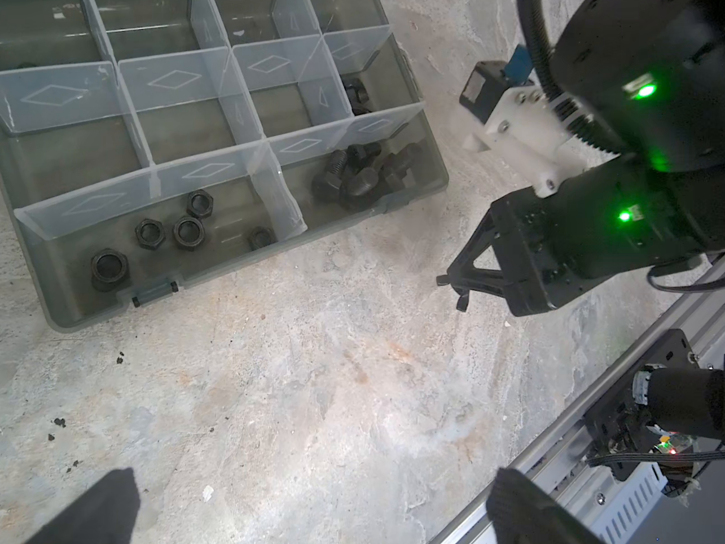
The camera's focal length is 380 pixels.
the hex nut at (198, 205) depth = 28 cm
lateral correction for the hex nut at (198, 205) = Left
